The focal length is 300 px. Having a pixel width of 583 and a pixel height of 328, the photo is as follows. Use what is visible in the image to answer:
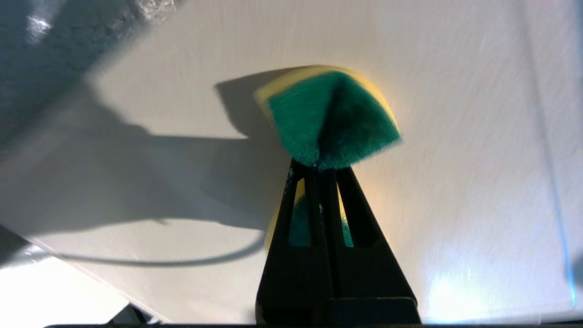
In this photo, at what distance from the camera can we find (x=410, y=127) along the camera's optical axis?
5.64 inches

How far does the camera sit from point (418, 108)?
0.454 ft

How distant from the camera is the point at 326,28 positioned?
126 millimetres

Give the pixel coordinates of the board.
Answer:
[455,137]

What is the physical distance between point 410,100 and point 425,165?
3.6 centimetres

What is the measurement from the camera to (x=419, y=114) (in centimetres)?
14.0

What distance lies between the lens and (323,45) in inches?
5.10

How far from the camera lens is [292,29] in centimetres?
12.8

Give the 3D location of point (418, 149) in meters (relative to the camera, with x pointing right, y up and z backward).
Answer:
(0.064, 0.008, -0.148)

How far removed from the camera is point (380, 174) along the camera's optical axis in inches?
5.96

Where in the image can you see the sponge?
(328,118)

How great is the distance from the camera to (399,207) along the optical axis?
163 mm

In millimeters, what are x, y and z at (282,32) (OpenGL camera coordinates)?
(-4, 59, -129)
